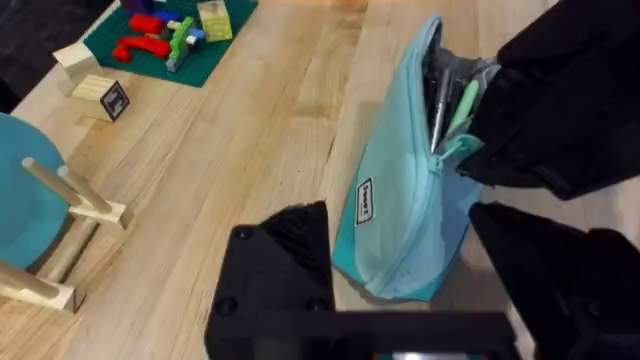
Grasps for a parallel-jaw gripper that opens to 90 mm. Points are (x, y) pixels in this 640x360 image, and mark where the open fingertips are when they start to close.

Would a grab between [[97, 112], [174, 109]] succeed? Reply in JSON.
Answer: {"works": false, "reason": "finger_hits_object"}

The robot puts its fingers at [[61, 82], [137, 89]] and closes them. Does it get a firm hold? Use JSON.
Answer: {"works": false, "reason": "slips"}

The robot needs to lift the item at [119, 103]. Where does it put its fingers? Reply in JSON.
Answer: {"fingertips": [[66, 108], [144, 99]]}

